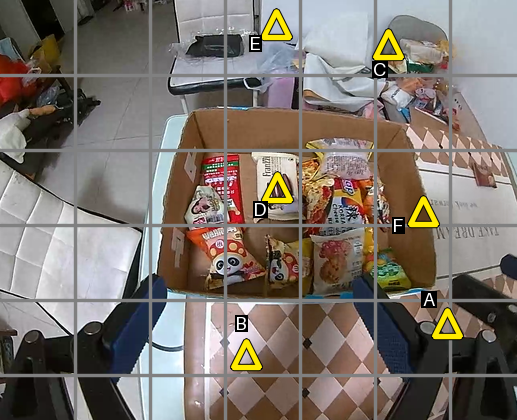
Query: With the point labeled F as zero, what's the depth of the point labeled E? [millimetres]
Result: 579 millimetres
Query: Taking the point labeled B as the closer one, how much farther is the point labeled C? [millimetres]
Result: 523 millimetres
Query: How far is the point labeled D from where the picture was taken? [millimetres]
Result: 359 millimetres
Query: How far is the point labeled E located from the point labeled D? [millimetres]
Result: 929 millimetres
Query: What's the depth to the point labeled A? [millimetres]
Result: 306 millimetres
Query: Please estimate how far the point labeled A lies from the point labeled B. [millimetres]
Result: 353 millimetres
